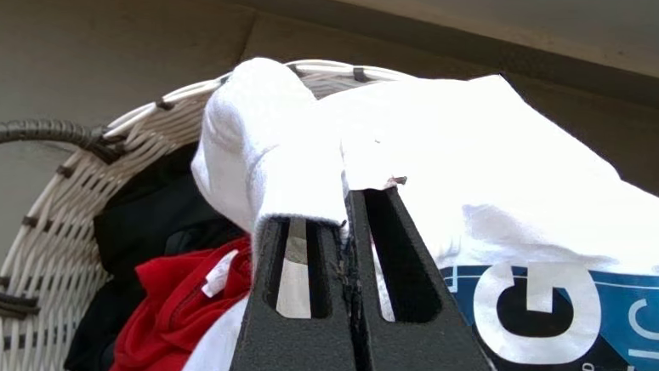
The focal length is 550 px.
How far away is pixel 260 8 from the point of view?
0.65m

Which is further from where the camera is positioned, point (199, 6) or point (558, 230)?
point (199, 6)

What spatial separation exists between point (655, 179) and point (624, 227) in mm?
445

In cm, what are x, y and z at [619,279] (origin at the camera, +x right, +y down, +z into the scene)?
(11.1, 3.6, 22.2)

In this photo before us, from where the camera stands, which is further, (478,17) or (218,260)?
(478,17)

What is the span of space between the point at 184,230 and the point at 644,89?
0.50 metres

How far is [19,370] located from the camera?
0.34m

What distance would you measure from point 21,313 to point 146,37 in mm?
433

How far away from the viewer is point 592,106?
62.8 cm

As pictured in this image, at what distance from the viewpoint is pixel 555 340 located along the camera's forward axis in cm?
22.7

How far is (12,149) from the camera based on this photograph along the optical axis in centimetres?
67.5

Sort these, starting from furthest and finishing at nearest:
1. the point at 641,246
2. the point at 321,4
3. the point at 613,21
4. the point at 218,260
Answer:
1. the point at 321,4
2. the point at 613,21
3. the point at 218,260
4. the point at 641,246

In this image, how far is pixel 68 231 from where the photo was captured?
348 millimetres

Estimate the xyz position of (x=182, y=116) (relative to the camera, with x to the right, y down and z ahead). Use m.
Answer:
(-0.092, -0.043, 0.337)

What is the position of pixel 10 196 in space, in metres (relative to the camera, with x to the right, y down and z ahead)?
(-0.406, 0.014, 0.670)

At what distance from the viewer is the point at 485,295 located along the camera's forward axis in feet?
0.77

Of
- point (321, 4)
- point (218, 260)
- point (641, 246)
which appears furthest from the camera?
point (321, 4)

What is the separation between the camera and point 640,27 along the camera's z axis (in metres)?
0.48

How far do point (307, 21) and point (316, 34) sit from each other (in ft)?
0.07

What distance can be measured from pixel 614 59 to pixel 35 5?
2.271 ft

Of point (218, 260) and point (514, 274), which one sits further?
point (218, 260)

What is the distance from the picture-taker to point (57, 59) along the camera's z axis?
0.69 m

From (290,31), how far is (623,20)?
0.34 m
